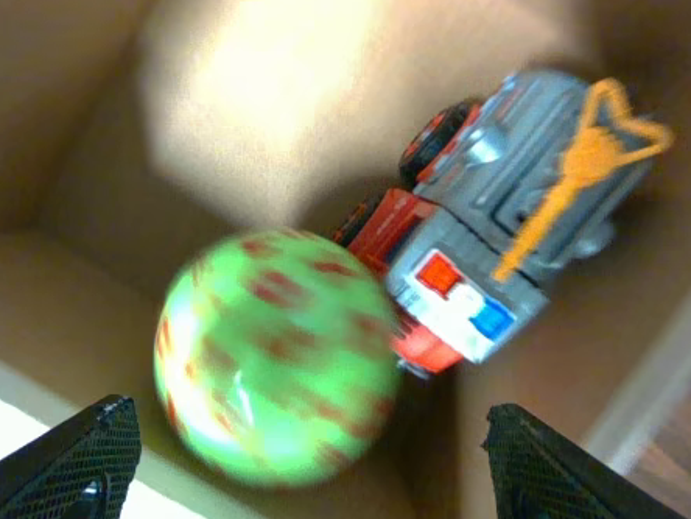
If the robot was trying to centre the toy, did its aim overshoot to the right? no
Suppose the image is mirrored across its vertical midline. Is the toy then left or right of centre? left
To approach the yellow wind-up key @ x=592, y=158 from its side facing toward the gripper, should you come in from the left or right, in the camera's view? left
